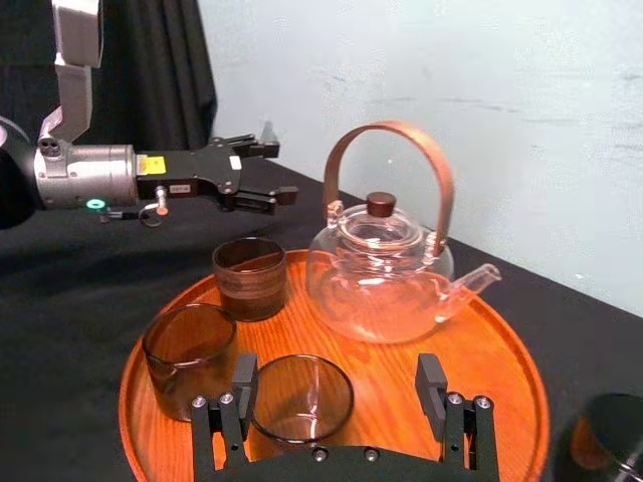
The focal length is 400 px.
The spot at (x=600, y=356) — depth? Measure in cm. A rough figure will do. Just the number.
35
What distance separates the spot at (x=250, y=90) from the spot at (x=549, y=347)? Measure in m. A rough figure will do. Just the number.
0.75
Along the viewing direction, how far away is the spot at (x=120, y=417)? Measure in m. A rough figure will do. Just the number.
0.27
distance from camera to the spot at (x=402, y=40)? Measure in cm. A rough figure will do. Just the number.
53
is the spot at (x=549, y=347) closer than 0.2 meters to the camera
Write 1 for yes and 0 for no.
0
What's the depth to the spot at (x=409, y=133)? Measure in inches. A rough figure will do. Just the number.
12
